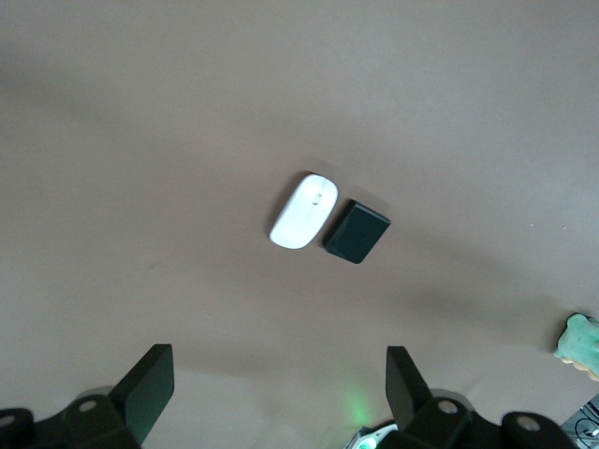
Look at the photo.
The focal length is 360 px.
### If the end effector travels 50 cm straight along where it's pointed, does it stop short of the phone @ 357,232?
No.

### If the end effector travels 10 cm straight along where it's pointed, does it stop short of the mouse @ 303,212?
Yes.

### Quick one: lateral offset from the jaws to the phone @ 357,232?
8.7 cm right.

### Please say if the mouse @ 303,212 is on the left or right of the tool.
Right.

